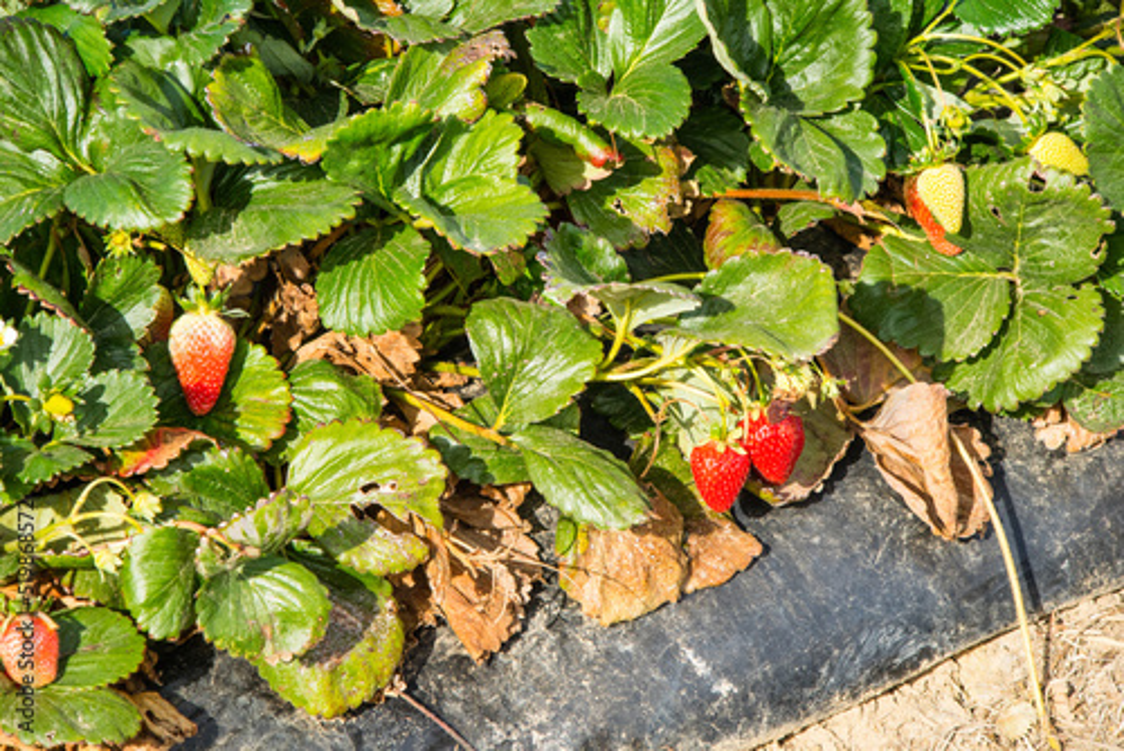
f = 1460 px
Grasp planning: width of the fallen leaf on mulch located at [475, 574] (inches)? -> Around 2.1 inches, I'd say.
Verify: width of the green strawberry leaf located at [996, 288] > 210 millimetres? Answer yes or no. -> no
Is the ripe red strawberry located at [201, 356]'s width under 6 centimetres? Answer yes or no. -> yes
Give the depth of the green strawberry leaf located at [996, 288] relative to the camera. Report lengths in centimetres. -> That's 62.9 centimetres.
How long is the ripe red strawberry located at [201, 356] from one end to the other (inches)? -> Maybe 1.6 inches.
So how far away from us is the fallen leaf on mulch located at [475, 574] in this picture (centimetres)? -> Looks like 57.4 centimetres.
